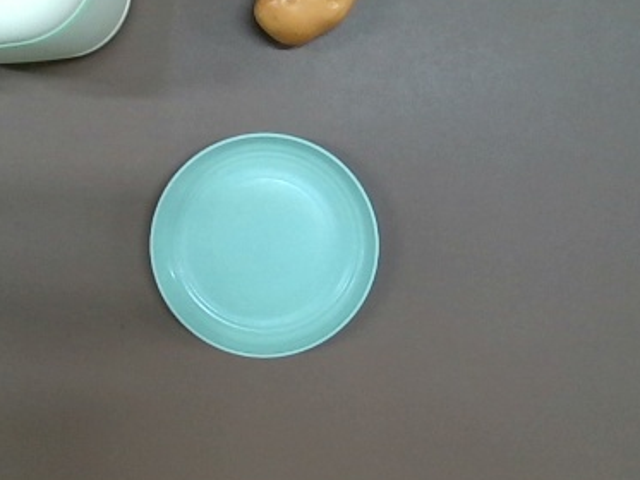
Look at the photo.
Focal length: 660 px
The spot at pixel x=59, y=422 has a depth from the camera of 613 mm.
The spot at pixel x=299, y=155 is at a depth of 576 mm.
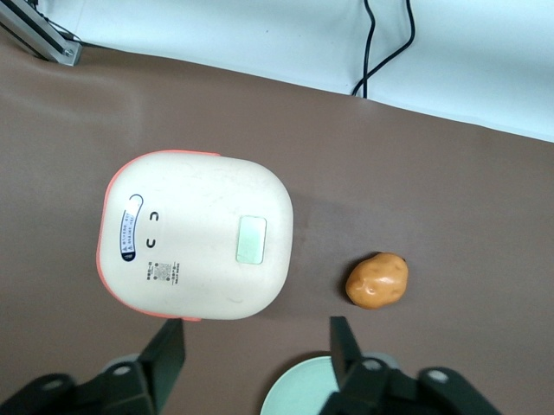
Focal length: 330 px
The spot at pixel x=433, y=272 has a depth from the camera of 505 mm.
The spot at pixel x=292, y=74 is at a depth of 537 mm.
